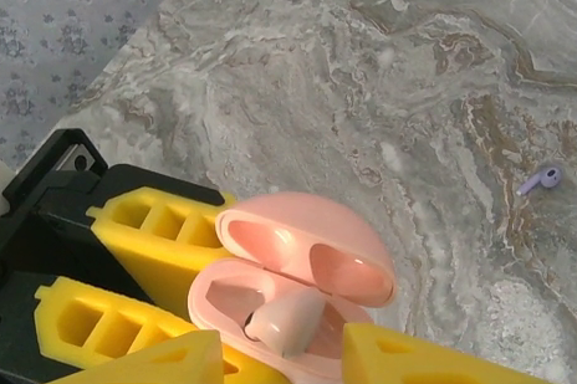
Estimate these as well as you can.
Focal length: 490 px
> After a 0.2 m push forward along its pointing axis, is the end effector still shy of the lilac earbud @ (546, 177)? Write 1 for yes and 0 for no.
1
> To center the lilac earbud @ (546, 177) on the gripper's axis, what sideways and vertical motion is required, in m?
Move the gripper 0.198 m to the right and 0.087 m down.
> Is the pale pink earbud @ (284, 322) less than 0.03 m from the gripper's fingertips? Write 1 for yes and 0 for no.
1
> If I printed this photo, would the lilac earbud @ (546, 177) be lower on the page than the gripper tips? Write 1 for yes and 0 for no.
0.
